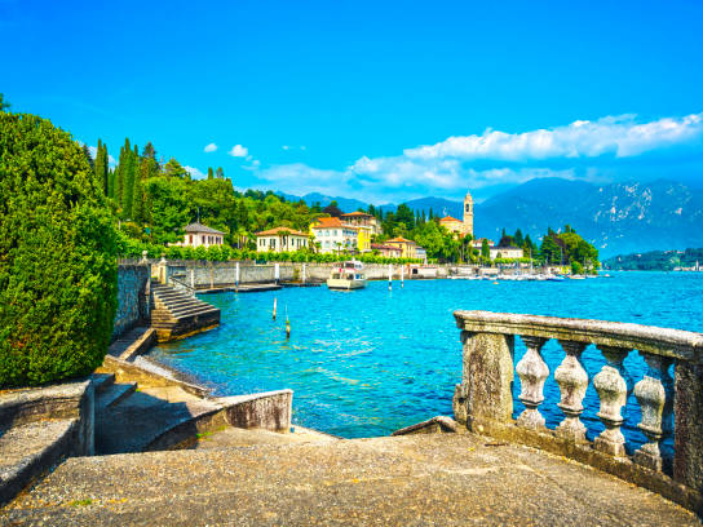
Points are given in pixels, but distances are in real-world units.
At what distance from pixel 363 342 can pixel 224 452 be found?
1046 inches

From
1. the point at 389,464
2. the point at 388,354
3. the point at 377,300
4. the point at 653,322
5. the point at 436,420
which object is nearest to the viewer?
the point at 389,464

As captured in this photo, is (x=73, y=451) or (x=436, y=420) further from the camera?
(x=436, y=420)

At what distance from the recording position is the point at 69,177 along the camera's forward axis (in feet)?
16.8

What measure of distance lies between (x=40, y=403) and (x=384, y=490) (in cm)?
324

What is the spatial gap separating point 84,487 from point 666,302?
80358 mm

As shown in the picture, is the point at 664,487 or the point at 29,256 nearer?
the point at 664,487

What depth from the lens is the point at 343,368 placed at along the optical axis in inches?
884

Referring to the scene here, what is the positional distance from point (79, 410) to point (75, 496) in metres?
1.37

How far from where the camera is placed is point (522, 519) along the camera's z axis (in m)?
3.05

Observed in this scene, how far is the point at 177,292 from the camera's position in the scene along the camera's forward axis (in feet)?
113

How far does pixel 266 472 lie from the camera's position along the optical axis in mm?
3827

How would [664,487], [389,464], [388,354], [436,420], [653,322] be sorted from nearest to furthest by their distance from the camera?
[664,487], [389,464], [436,420], [388,354], [653,322]

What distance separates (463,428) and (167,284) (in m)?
33.1

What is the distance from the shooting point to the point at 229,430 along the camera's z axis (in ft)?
30.4

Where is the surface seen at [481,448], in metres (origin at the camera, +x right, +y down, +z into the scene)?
(1.19, 1.71, 4.43)

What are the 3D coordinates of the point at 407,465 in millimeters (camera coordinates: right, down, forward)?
(468, 1691, 4006)

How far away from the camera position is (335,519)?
3.03 meters

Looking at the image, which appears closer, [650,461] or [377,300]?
[650,461]

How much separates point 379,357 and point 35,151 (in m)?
22.4

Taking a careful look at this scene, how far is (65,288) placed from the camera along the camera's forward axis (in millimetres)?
4757

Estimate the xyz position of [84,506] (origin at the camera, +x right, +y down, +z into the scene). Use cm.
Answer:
(-178, 162, 315)

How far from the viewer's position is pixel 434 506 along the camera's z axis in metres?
3.21
